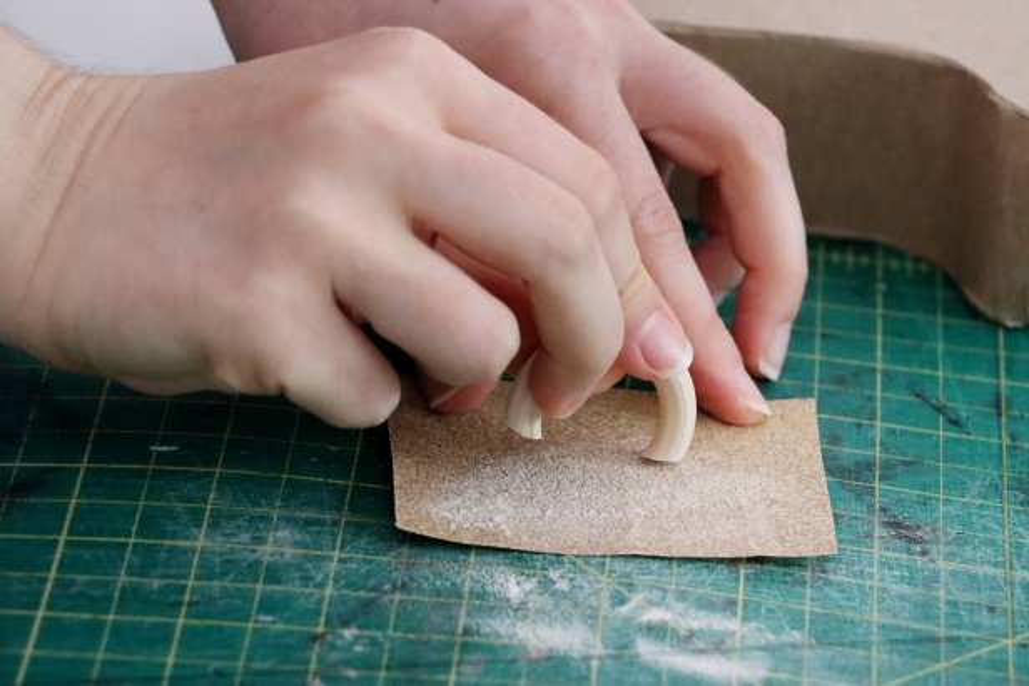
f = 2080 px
Which is farther away in this picture, the surface at column 872, row 299 or the brown sandpaper at column 613, row 483?
Options: the brown sandpaper at column 613, row 483 | the surface at column 872, row 299
the surface at column 872, row 299

From the brown sandpaper at column 613, row 483, how far is the surface at column 872, row 299?
Options: 19.5 centimetres | 40.3 centimetres | 4.6 centimetres | 9.5 centimetres
9.5 centimetres

In this picture, how far from the camera is the surface at column 107, row 236?
Options: 21.3 centimetres | 36.0 centimetres
36.0 centimetres

What's the z-distance of the surface at column 77, row 451 from the camera?
Options: 21.3 centimetres | 40.7 centimetres
40.7 centimetres

Estimate the camera's range to the surface at column 438, row 217.
Options: 35.5 centimetres | 294.0 centimetres | 145.3 centimetres | 71.8 centimetres
35.5 centimetres

